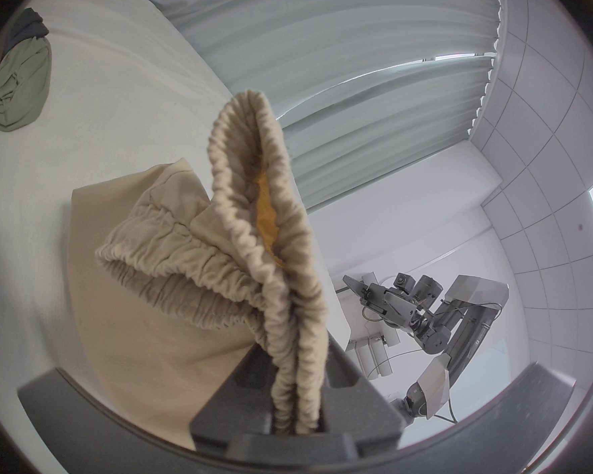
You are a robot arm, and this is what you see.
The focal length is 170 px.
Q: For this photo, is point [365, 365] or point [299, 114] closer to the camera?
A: Point [299, 114].
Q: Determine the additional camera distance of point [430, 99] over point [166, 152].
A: Roughly 83.5 centimetres.
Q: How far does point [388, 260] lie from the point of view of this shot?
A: Roughly 236.4 centimetres.
